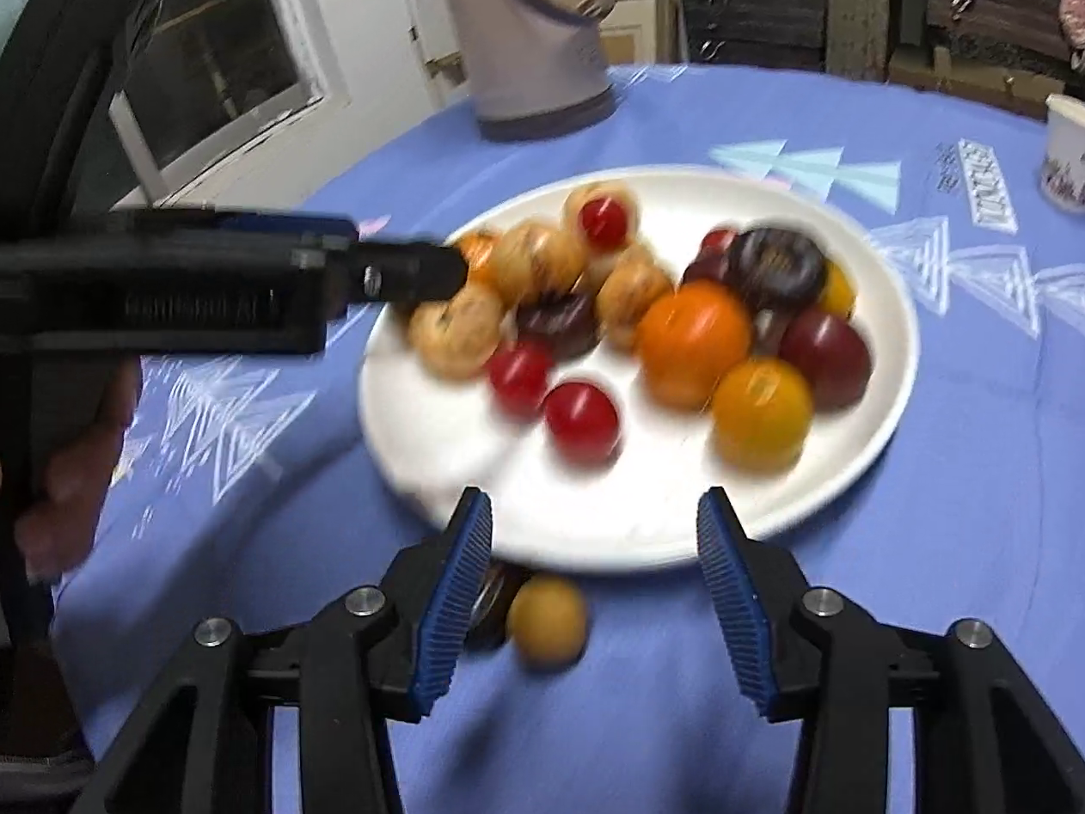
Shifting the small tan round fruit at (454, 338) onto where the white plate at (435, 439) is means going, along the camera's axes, 0.6 cm to the left, 4.6 cm down and 1.2 cm back.
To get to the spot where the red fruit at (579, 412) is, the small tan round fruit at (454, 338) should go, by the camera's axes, 5.9 cm to the right, 3.0 cm down and 4.6 cm back.
